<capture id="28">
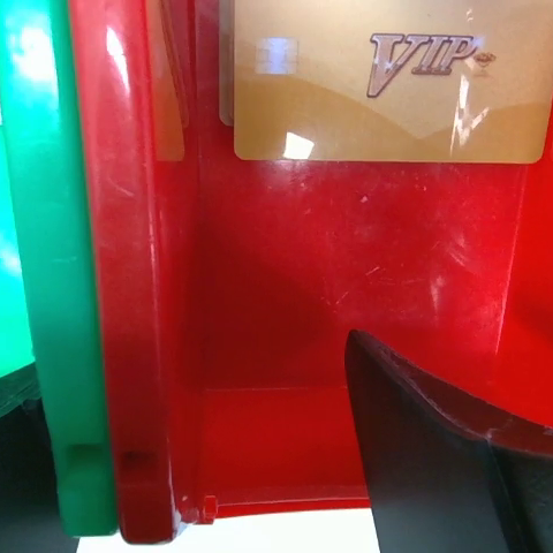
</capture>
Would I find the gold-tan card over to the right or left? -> Right.
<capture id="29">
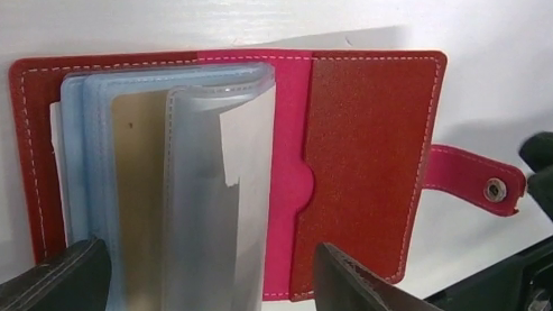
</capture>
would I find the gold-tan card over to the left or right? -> Left.
